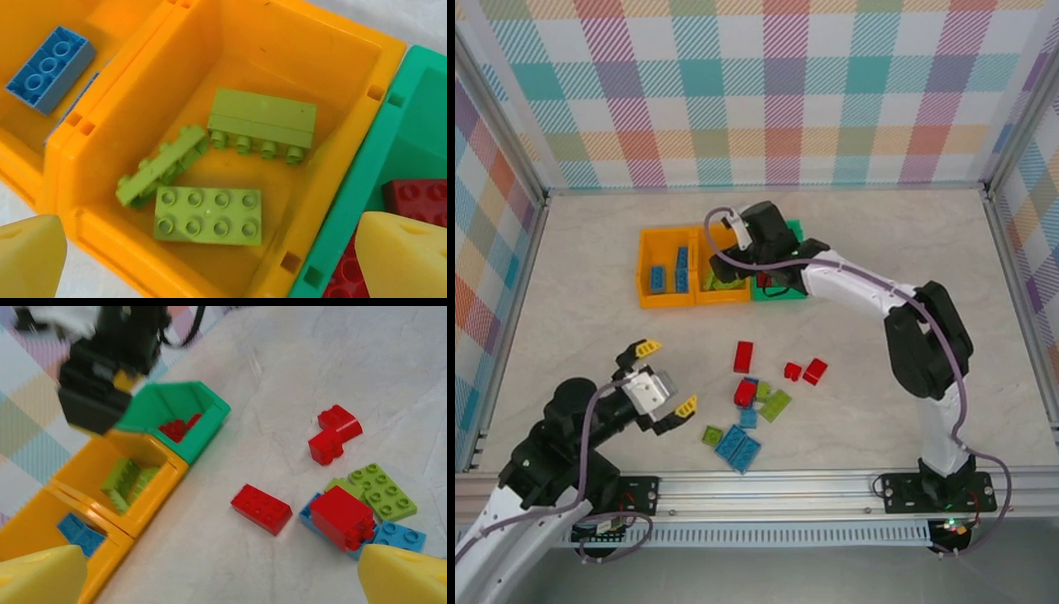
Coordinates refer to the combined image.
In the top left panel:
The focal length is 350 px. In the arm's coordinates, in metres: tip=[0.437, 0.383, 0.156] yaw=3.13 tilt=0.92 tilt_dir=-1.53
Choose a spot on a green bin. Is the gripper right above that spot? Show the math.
Green bin: pixel (440, 136)
Spot straight below the gripper: (225, 256)
Error right in the picture ~ 0.129 m
Error up in the picture ~ 0.061 m
Picture right, in the arm's axes = (cos(yaw), sin(yaw)) = (cos(3.13), sin(3.13)) = (-1.000, 0.012)
Picture up, in the arm's axes = (-sin(yaw), cos(yaw)) = (-0.012, -1.000)
Move = error right * picture right + error up * picture up = 0.129 * (-1.000, 0.012) + 0.061 * (-0.012, -1.000) = (-0.130, -0.059) m
Target = tip + move = (0.437, 0.383) + (-0.130, -0.059) = (0.307, 0.324) m
Distance to move = sqrt((-0.130)**2 + (-0.059)**2) = 0.143 m
Lined up (within 0.02 m)? 0.143 >= 0.02, so no
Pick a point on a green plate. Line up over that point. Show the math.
Green plate: pixel (208, 215)
Spot straight below the gripper: (225, 256)
Error right in the picture ~ -0.008 m
Error up in the picture ~ 0.021 m
Picture right, in the arm's axes = (cos(yaw), sin(yaw)) = (cos(3.13), sin(3.13)) = (-1.000, 0.012)
Picture up, in the arm's axes = (-sin(yaw), cos(yaw)) = (-0.012, -1.000)
Move = error right * picture right + error up * picture up = -0.008 * (-1.000, 0.012) + 0.021 * (-0.012, -1.000) = (0.008, -0.021) m
Target = tip + move = (0.437, 0.383) + (0.008, -0.021) = (0.445, 0.362) m
Distance to move = sqrt(0.008**2 + (-0.021)**2) = 0.022 m
Lined up already (within 0.02 m)? 0.022 >= 0.02, so no
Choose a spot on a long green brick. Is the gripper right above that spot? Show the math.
Long green brick: pixel (262, 119)
Spot straight below the gripper: (225, 256)
Error right in the picture ~ 0.026 m
Error up in the picture ~ 0.075 m
Picture right, in the arm's axes = (cos(yaw), sin(yaw)) = (cos(3.13), sin(3.13)) = (-1.000, 0.012)
Picture up, in the arm's axes = (-sin(yaw), cos(yaw)) = (-0.012, -1.000)
Move = error right * picture right + error up * picture up = 0.026 * (-1.000, 0.012) + 0.075 * (-0.012, -1.000) = (-0.027, -0.075) m
Target = tip + move = (0.437, 0.383) + (-0.027, -0.075) = (0.410, 0.308) m
Distance to move = sqrt((-0.027)**2 + (-0.075)**2) = 0.080 m
Lined up (within 0.02 m)? 0.080 >= 0.02, so no
